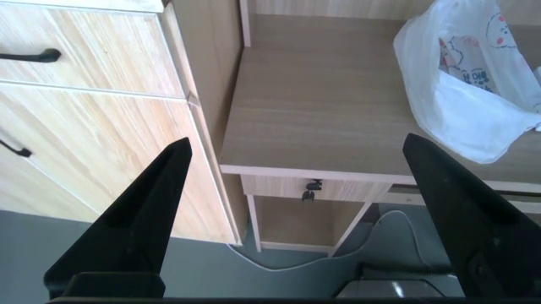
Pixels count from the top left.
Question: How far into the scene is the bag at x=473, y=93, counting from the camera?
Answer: Approx. 37.9 centimetres.

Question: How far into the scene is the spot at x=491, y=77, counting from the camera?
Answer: Approx. 52.0 centimetres.

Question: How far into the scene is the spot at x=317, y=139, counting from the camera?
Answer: Approx. 49.7 centimetres.

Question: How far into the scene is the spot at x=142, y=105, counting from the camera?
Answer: Approx. 42.6 centimetres.

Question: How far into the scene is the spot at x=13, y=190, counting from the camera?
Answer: Approx. 88.1 centimetres.

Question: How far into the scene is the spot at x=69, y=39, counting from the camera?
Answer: Approx. 34.1 centimetres.

